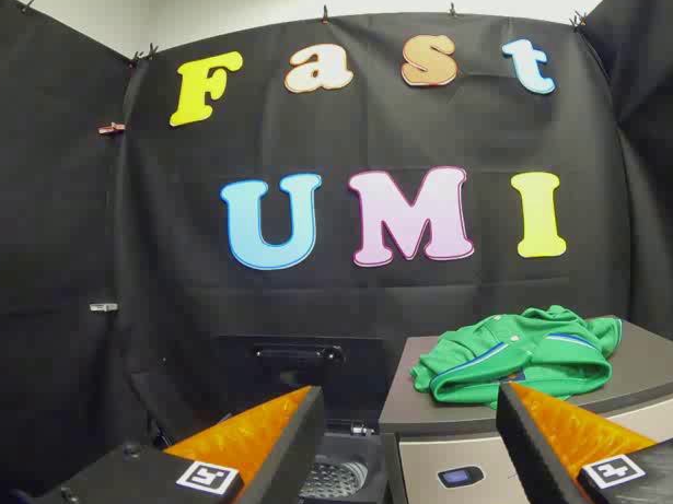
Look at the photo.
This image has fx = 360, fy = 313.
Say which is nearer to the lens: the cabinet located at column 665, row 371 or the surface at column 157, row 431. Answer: the cabinet located at column 665, row 371
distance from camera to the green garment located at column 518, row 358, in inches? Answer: 12.9 in
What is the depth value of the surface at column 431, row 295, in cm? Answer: 100.5 cm
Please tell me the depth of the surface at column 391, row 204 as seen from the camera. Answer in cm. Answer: 103.0 cm
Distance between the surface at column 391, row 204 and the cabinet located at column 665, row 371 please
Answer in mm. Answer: 869 mm
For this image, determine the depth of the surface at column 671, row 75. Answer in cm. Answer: 50.6 cm
